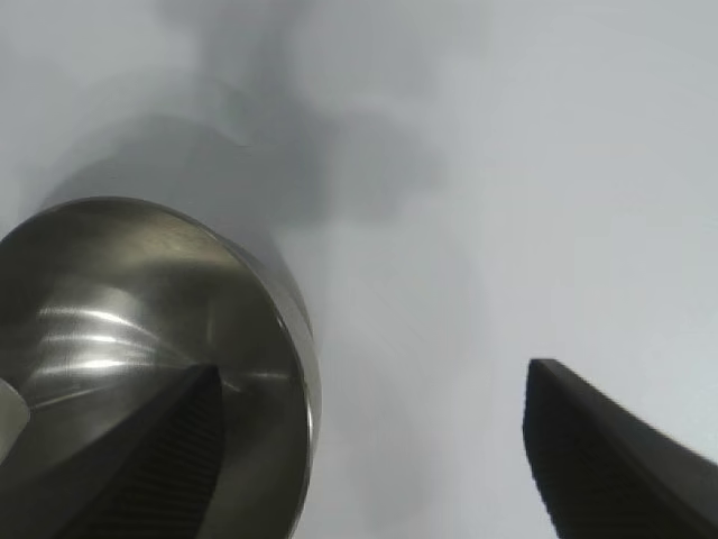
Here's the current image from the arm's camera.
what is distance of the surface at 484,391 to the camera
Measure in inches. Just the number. 12.5
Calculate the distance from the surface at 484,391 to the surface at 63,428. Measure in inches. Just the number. 9.2
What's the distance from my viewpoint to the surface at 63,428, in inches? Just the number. 12.6
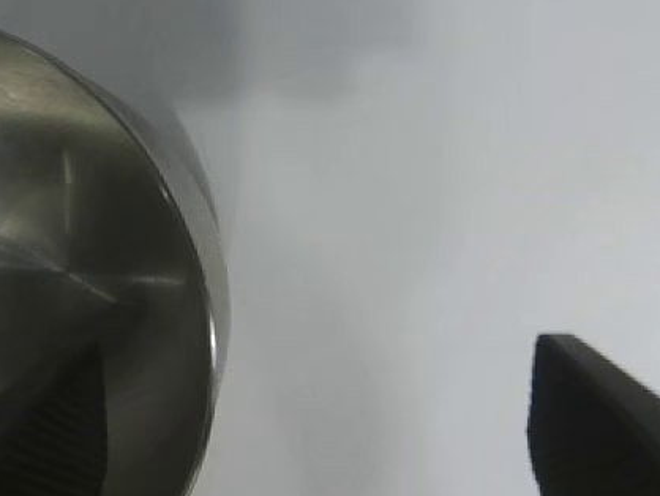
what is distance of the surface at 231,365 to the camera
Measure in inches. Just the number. 13.2
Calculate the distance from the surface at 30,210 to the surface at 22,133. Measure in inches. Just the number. 1.3
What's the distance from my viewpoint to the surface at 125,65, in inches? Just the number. 13.0
